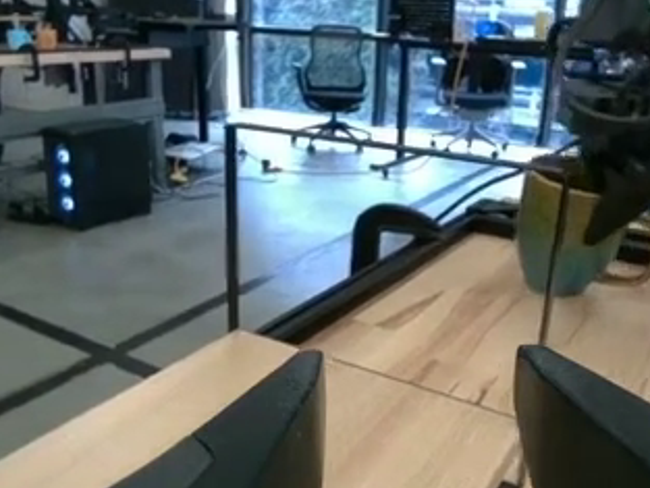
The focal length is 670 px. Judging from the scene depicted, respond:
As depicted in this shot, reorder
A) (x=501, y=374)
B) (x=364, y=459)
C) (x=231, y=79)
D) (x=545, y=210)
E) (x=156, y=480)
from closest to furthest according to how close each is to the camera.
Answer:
(x=156, y=480)
(x=364, y=459)
(x=501, y=374)
(x=545, y=210)
(x=231, y=79)

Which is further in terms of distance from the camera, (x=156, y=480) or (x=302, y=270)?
(x=302, y=270)

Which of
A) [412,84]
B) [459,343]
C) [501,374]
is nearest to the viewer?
[501,374]

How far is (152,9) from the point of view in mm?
3877

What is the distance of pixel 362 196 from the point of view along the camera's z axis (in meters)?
3.978

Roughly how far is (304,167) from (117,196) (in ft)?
4.929

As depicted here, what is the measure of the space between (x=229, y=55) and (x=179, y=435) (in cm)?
498.3

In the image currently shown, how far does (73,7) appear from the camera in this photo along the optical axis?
3.517 m

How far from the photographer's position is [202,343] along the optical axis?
2259mm

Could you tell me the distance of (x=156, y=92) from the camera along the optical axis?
3.655m

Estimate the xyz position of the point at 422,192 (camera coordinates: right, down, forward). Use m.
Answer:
(0.569, -0.298, 3.889)

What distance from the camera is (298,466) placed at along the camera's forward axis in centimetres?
7.9

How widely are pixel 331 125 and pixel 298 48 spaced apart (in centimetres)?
65.3

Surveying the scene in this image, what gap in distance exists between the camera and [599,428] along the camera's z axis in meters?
0.075

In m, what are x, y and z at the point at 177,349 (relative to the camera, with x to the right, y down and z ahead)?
(-0.477, 0.347, 2.209)

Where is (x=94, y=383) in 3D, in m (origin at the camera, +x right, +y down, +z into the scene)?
(-0.677, 0.412, 2.004)

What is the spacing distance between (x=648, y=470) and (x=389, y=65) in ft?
15.619

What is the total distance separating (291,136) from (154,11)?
1218 millimetres

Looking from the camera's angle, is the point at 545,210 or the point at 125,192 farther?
the point at 125,192

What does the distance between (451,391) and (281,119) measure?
4591mm

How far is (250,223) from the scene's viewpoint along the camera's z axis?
3.428 meters

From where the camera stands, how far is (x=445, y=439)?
0.329 meters

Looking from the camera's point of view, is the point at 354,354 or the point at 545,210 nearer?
the point at 354,354
